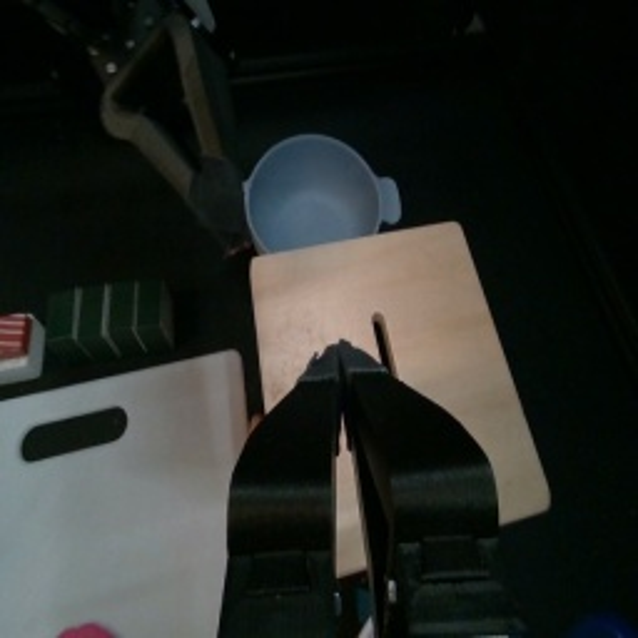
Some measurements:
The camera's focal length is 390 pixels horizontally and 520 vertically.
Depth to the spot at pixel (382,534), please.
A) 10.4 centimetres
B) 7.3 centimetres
A) 10.4 centimetres
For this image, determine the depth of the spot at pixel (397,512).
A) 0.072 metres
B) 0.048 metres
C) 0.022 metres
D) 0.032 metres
A) 0.072 metres
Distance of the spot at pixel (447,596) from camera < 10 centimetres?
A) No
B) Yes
B) Yes
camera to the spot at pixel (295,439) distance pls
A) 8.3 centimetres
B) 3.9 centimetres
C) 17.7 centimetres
A) 8.3 centimetres
